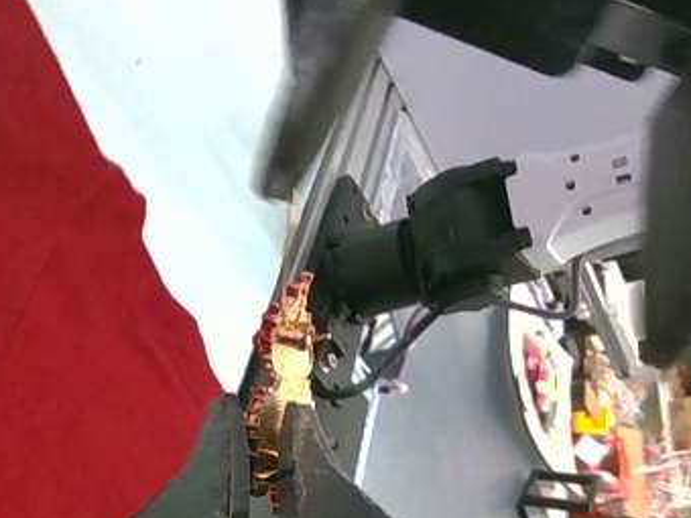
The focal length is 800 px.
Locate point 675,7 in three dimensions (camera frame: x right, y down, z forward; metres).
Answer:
(0.060, -0.046, 0.155)

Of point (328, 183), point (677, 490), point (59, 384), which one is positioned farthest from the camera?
point (677, 490)

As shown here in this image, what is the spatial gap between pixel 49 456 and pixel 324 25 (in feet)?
0.893

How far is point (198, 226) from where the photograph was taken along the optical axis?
472 millimetres

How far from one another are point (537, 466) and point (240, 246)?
0.581 meters

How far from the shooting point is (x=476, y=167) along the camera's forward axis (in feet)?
1.737

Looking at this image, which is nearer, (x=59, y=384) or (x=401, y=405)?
(x=59, y=384)

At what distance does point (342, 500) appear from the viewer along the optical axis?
93mm

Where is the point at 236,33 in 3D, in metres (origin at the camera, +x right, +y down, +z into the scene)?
(-0.080, -0.162, 0.584)

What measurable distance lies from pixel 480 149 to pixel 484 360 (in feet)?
0.739

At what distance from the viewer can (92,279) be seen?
0.373 metres

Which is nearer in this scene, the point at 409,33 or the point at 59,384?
the point at 59,384

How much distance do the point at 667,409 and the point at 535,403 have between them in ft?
12.975

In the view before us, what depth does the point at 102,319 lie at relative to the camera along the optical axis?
0.373 m

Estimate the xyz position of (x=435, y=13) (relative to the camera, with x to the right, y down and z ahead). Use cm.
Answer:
(1.8, -5.0, 16.9)

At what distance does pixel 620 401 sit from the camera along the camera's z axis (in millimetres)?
4265

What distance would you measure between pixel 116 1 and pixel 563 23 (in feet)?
1.186

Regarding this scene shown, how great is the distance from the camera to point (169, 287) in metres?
0.431

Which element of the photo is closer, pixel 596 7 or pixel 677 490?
pixel 596 7

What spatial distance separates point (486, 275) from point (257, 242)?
15.0cm

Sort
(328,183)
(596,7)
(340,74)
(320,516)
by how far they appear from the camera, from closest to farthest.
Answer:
(320,516) → (340,74) → (596,7) → (328,183)

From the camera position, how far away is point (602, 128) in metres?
0.807

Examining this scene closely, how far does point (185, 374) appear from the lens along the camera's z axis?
0.416m
